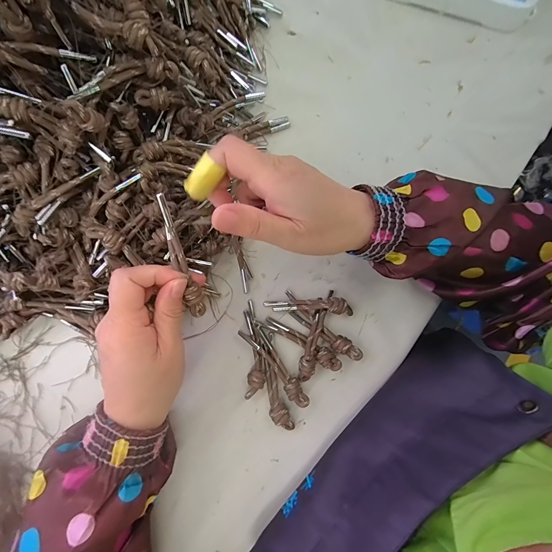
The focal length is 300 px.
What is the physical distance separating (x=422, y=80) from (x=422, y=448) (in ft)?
1.271

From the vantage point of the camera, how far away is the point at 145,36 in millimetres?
220

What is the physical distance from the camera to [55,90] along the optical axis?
0.234 m

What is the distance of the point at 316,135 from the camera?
0.336 meters

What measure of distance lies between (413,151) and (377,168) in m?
0.046

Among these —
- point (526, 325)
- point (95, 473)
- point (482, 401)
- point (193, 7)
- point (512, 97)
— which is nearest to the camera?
point (95, 473)

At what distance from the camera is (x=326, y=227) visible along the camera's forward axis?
20.0 cm

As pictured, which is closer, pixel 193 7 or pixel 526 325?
pixel 526 325

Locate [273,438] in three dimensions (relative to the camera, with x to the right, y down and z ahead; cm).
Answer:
(-0.2, 14.8, 27.2)

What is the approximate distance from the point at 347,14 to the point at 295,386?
0.448 m

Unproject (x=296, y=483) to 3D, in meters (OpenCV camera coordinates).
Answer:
(0.018, 0.183, 0.263)

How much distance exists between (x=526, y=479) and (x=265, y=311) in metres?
0.215

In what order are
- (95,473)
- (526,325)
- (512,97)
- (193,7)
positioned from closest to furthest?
(95,473), (526,325), (193,7), (512,97)

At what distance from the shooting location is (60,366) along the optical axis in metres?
0.280

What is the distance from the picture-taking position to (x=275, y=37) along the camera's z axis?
357 millimetres

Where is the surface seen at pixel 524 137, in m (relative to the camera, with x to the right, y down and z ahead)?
(0.267, -0.149, 0.320)

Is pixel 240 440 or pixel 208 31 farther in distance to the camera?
pixel 208 31

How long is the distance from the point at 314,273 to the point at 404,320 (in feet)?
0.324

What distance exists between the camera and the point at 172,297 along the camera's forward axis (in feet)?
0.691

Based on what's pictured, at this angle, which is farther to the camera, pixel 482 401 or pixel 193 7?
pixel 193 7

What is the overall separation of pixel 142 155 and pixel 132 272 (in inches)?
5.02

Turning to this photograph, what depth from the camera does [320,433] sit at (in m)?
0.271

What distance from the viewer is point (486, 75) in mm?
357
